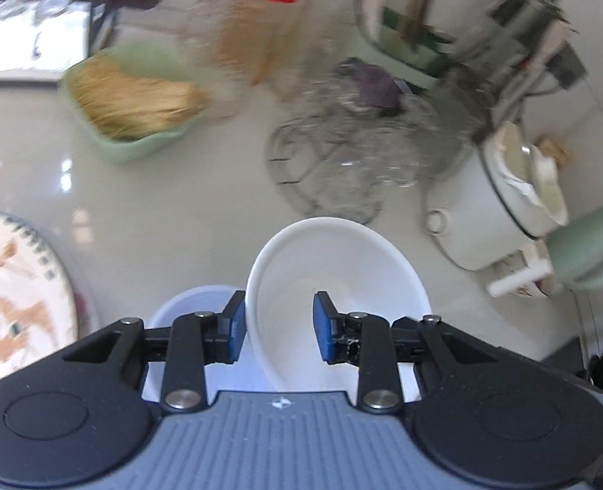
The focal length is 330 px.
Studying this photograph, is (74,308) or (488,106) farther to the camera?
(488,106)

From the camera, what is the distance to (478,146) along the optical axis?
1.403ft

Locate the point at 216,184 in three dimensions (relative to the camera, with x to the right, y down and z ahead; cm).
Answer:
(-9.1, -6.5, 35.8)

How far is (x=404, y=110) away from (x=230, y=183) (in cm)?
22.3

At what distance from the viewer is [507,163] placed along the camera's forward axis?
376 mm

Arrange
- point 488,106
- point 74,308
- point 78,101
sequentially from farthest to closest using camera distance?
point 488,106, point 78,101, point 74,308

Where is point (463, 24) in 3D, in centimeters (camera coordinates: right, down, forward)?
(28.3, -36.7, 43.9)

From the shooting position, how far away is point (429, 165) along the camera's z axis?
49.7 centimetres

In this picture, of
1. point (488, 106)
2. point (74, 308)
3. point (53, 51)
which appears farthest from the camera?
point (488, 106)

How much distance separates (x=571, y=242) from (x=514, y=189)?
0.390 metres

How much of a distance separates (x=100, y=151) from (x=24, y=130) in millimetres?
102

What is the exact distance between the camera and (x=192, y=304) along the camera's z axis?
244mm

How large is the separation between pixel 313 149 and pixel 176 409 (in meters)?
0.422

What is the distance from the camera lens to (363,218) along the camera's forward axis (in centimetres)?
43.6

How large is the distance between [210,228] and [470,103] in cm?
41.4

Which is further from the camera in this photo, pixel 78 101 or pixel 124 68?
pixel 124 68

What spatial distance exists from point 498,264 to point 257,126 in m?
0.476

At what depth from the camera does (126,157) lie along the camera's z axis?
284 mm

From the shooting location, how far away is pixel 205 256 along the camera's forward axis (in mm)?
321

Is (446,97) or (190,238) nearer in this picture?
(190,238)

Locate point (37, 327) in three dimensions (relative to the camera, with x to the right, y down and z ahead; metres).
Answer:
(-0.197, 0.067, 0.195)

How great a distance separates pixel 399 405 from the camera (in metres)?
0.062

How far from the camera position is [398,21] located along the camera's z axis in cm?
41.3
